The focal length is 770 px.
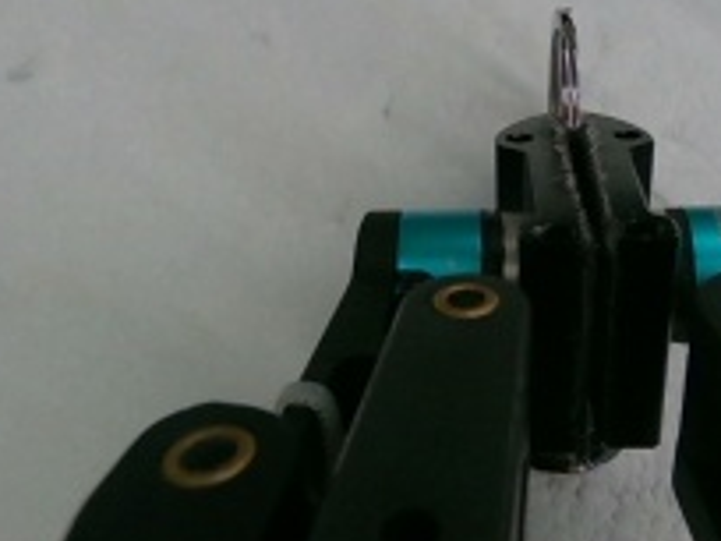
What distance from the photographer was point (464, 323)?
0.235 feet

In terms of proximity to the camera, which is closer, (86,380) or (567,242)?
(567,242)

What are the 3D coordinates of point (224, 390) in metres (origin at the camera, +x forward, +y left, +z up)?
(0.112, 0.018, -0.016)

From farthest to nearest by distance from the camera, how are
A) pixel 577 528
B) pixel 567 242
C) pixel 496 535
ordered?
1. pixel 577 528
2. pixel 567 242
3. pixel 496 535

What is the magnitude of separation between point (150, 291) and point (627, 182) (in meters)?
0.069

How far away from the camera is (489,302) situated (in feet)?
0.246

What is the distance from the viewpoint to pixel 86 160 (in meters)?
0.122

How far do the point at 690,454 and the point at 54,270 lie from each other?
0.292 ft

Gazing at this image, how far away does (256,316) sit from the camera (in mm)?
114

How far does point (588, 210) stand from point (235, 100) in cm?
6.3

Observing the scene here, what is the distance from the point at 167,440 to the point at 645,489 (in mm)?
69

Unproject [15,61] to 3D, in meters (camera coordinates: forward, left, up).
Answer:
(0.127, 0.052, 0.032)

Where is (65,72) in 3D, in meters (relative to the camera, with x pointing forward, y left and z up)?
(0.126, 0.044, 0.031)

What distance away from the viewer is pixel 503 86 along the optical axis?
12.1cm

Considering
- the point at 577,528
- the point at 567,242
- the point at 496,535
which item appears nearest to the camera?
the point at 496,535

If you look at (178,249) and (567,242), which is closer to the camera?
(567,242)

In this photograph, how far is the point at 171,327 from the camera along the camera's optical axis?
0.115m

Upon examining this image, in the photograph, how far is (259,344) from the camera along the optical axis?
11.3 centimetres

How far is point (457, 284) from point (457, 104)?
5.2 cm

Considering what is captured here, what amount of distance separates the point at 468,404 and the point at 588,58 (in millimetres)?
81

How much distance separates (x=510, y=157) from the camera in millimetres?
95

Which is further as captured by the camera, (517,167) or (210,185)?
(210,185)

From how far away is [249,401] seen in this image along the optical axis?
0.364 feet
